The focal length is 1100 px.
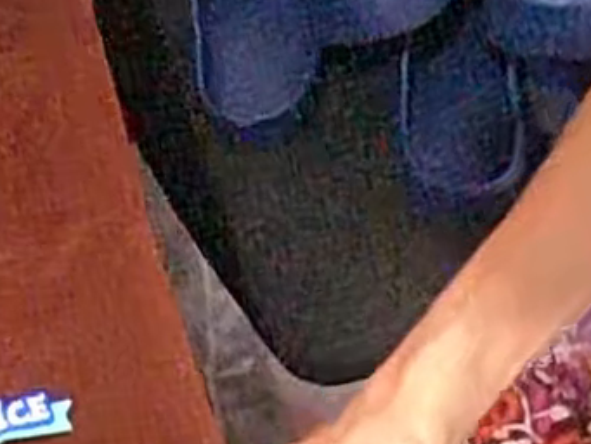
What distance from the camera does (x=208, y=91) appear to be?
0.780m

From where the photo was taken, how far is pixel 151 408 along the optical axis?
515mm

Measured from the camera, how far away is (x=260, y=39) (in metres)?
0.752

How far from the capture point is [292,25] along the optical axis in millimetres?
749

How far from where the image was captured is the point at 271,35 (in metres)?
0.752

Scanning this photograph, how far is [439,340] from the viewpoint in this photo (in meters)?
0.391

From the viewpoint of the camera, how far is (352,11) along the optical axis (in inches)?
29.01

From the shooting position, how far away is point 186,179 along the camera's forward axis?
0.815 meters
